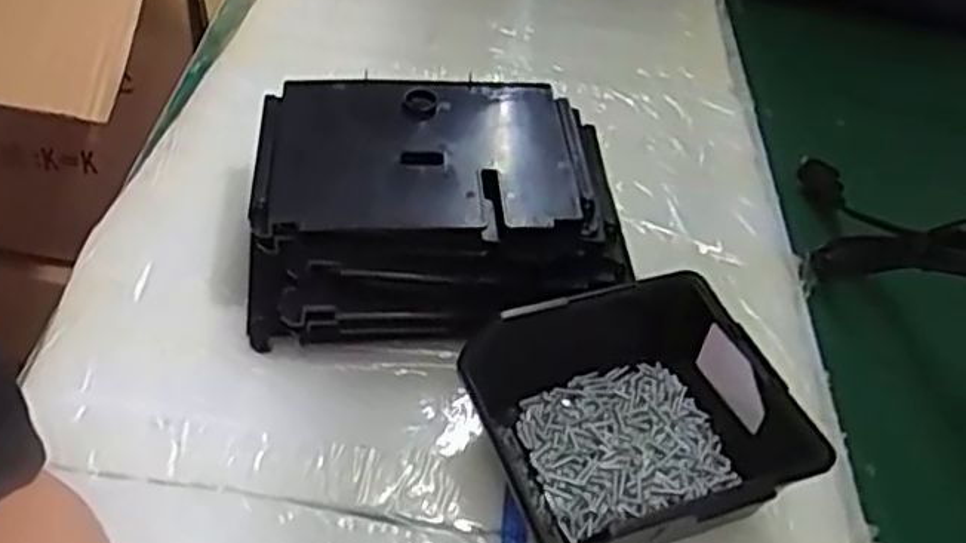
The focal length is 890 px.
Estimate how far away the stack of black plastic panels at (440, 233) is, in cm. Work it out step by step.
Edges: (249, 221), (620, 221)
Real span ≈ 21.4 cm
Span in the image = 620 - 249 = 371 px
Distance = focal length * real span / span in the image = 890 * 21.4 / 371 = 51.3 cm
